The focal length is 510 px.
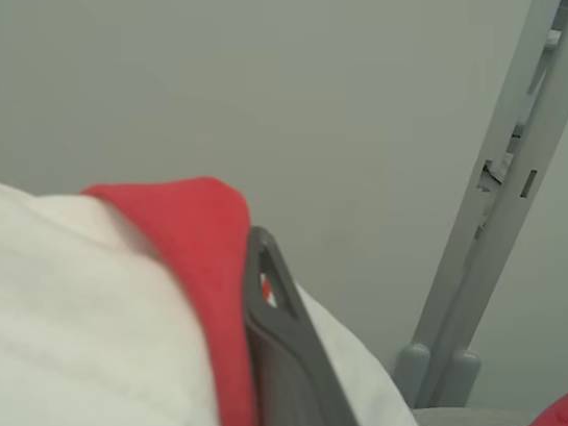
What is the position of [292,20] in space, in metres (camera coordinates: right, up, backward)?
(0.009, 0.211, -0.561)

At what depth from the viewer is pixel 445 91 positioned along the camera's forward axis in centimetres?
60.6

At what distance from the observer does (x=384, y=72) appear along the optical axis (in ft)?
1.943

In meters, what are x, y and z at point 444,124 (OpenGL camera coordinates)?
(0.183, 0.102, -0.620)

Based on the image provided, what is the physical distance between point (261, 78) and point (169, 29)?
0.383 ft

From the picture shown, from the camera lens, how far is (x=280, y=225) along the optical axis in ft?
2.141

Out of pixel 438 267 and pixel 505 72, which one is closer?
pixel 505 72

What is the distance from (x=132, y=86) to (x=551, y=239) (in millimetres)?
546

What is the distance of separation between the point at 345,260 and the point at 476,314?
19.1cm

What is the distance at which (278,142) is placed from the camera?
0.615m

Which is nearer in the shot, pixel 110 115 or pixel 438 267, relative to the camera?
pixel 110 115

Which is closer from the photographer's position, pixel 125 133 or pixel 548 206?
pixel 125 133

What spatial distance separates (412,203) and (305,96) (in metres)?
0.188

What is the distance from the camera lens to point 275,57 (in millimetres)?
576

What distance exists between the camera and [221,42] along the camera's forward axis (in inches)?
22.21

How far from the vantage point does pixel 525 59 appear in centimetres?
60.2

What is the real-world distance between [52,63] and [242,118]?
0.230 meters

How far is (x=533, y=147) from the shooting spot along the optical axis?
642mm

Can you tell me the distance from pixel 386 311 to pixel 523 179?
0.236m

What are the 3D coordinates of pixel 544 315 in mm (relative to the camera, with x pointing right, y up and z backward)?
(339, -134, -723)

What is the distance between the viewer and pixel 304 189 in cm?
63.8
